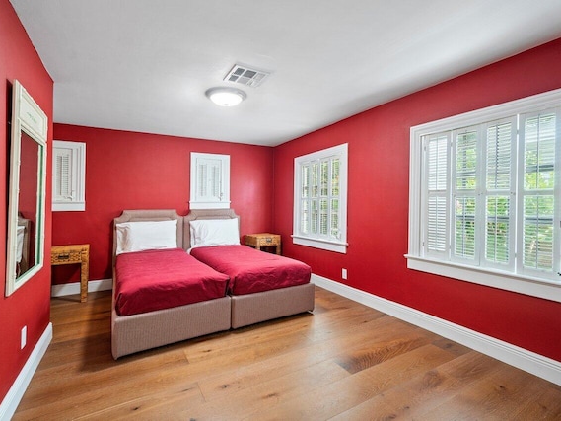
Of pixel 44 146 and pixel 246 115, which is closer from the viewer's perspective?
pixel 44 146

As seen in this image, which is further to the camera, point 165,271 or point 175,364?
point 165,271

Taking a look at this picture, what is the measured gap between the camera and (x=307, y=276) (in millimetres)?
3290

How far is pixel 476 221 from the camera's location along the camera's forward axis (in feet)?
8.17

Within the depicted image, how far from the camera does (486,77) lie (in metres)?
2.40

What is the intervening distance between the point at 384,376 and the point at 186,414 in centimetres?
136

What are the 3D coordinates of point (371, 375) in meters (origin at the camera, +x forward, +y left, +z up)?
(2.11, -0.66, -1.20)

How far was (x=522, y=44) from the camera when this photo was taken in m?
2.08

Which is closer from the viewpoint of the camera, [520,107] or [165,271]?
[520,107]

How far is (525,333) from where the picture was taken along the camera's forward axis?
216 cm

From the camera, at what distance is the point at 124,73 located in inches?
102

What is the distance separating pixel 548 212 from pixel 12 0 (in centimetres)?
366

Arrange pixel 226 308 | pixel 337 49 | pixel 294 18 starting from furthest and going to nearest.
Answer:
pixel 226 308
pixel 337 49
pixel 294 18

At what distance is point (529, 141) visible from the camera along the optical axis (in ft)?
7.08

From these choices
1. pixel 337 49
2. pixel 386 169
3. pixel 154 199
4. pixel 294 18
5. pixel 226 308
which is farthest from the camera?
pixel 154 199

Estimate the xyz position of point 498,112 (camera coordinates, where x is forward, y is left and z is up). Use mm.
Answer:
(2311, -1751, 784)

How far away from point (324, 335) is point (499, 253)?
1.65 metres

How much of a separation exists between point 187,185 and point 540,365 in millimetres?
4676

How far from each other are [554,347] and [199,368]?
8.41ft

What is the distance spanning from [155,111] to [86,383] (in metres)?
2.87

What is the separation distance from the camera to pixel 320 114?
3731 millimetres

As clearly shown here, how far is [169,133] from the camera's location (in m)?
4.65

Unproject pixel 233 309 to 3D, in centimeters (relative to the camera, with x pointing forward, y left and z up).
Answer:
(285, 46, -96)
